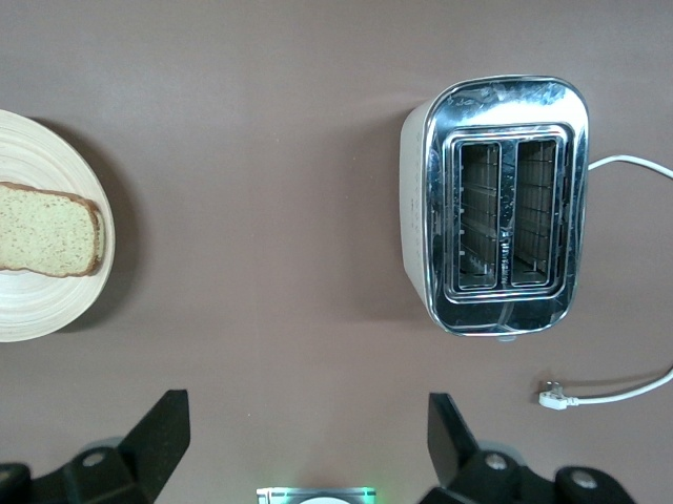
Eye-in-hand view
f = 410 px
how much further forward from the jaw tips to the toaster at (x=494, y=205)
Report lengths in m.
0.236 m or so.

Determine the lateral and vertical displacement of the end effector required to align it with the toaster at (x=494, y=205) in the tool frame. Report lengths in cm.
You'd move 16.3 cm right and 8.0 cm up.

